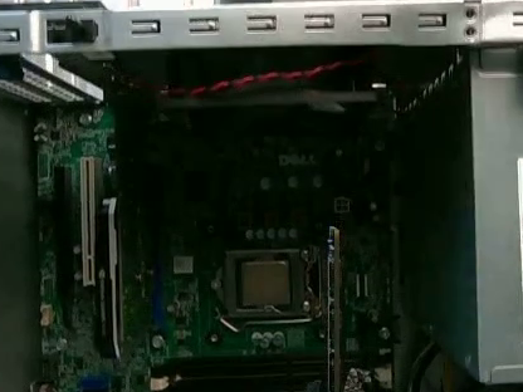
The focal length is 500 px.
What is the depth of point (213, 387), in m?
0.338
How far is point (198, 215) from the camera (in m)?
0.345
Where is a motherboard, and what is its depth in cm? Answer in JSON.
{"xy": [187, 223], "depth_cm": 34.5}
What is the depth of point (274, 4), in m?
0.190
